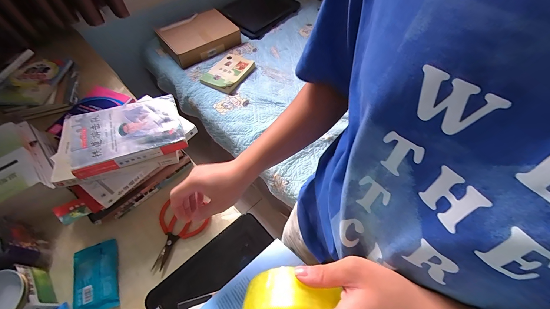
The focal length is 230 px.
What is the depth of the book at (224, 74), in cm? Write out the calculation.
Edge pixels: (200, 81), (254, 62)
Real size: about 28.3 cm
Size in pixels = sqrt((254 - 200)^2 + (81 - 62)^2) = 57 px
Depth = focal length * real size / size in pixels = 230 * 28.3 / 57 = 114.2 cm
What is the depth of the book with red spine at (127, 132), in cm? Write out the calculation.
Edge pixels: (68, 153), (181, 122)
Real size: about 24.8 cm
Size in pixels = sqrt((181 - 68)^2 + (153 - 122)^2) = 117 px
Depth = focal length * real size / size in pixels = 230 * 24.8 / 117 = 48.8 cm
